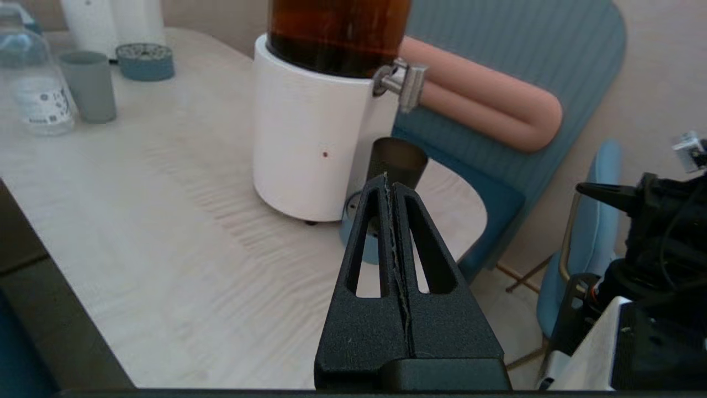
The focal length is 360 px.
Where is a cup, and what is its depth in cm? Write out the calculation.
Pixel: (84, 64)
Edges: (82, 51), (95, 122)
Apparent size = sqrt((95 - 82)**2 + (122 - 51)**2) = 72 px
True size ~ 13.2 cm
Distance from the camera = focal length * true size / apparent size = 360 * 13.2 / 72 = 66.0 cm
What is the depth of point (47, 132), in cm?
63.3
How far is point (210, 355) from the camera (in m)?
0.39
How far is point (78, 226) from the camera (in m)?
0.50
